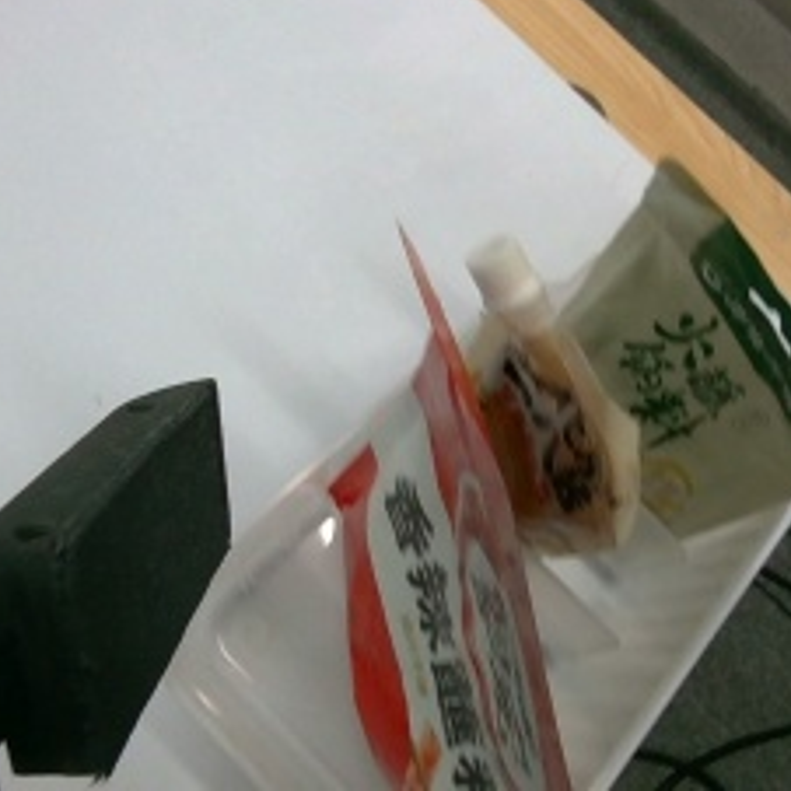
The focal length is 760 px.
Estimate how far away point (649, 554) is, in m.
0.33
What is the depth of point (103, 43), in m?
0.40
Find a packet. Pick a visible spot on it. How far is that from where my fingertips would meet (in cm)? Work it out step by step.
Where the fingertips would meet: pixel (520, 414), depth ≈ 11.2 cm
Packet: pixel (680, 323), depth ≈ 29.6 cm
Ahead = object depth - fingertip depth = 29.6 - 11.2 = 18.4 cm
Right of the fingertips ≈ 7.7 cm
Down from the fingertips ≈ -2.5 cm
Straight-line distance = √(ahead² + right² + down²) = √(18.4² + 7.7² + (-2.5)²) = 20.1 cm
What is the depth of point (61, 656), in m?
0.06
